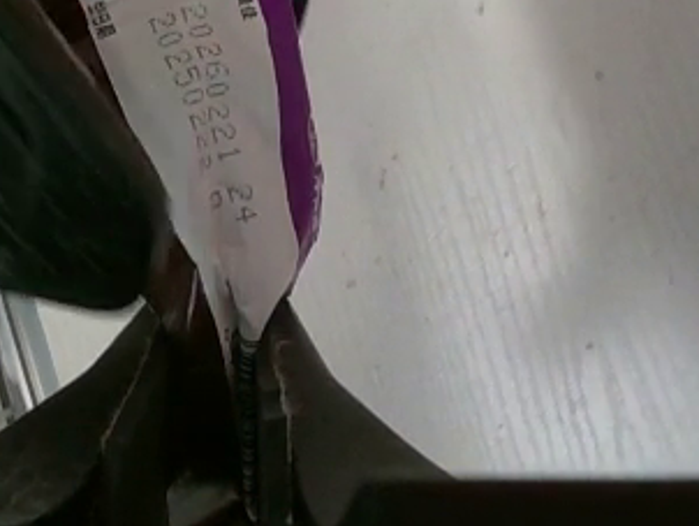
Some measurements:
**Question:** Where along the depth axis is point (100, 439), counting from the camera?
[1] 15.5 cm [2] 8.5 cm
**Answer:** [2] 8.5 cm

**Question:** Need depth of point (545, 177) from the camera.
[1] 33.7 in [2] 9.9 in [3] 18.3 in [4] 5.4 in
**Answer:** [2] 9.9 in

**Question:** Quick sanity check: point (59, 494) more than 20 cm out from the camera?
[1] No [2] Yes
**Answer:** [1] No

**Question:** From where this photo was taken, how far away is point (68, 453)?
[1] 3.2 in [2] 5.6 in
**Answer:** [1] 3.2 in

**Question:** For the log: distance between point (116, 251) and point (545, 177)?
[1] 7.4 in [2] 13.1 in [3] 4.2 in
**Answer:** [1] 7.4 in

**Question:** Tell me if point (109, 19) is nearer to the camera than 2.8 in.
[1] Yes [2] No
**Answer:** [2] No

